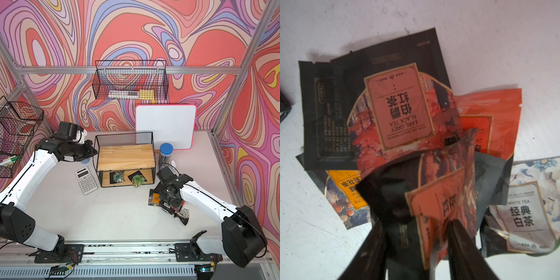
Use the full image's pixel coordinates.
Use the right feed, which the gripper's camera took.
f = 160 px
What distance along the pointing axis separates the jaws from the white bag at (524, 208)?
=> approximately 0.038 m
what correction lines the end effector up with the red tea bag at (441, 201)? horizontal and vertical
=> right 0.009 m / up 0.028 m
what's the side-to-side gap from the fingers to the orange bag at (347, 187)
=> left 0.075 m
